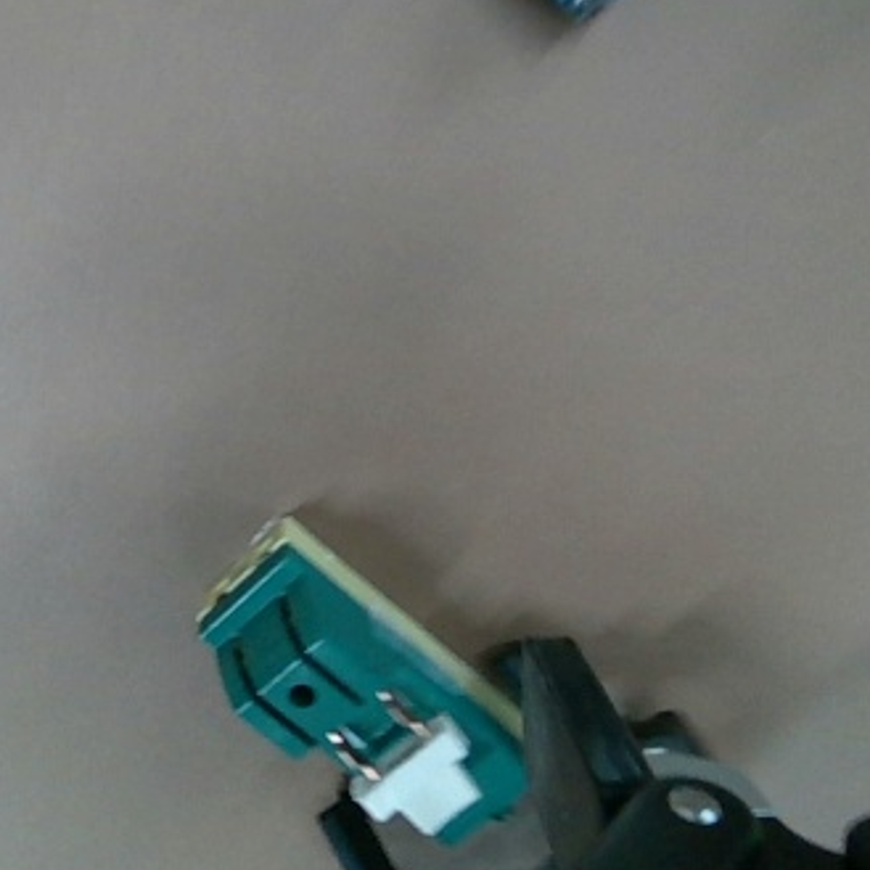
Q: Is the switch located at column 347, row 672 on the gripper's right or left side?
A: right
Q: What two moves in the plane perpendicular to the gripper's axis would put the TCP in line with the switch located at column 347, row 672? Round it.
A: 1 in right, 3 in down
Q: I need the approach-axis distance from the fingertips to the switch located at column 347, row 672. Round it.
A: 5 in
